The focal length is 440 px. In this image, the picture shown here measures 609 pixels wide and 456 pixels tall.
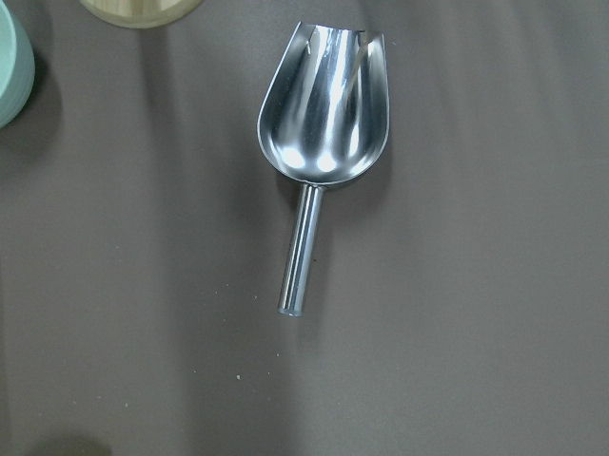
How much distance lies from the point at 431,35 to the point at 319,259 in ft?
0.68

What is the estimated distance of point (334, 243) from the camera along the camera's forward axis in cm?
35.9

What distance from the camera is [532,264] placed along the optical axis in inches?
13.58

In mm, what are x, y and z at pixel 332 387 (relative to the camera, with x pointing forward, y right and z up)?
(351, 21, -128)

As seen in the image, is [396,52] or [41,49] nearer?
[396,52]

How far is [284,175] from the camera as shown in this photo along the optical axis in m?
0.32

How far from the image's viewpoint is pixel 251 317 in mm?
361

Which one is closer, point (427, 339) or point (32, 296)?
point (427, 339)

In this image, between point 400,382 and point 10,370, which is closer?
point 400,382

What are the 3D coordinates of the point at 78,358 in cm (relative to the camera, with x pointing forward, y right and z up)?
(37.1, -19.2, -11.2)

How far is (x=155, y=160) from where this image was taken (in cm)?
37.9

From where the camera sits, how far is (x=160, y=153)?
379 millimetres

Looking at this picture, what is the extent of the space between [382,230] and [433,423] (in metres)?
0.16

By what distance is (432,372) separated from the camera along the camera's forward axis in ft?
1.13

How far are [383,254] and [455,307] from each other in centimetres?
7.0

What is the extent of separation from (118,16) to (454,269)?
1.174 ft

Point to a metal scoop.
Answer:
(324, 105)

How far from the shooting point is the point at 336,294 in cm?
35.6
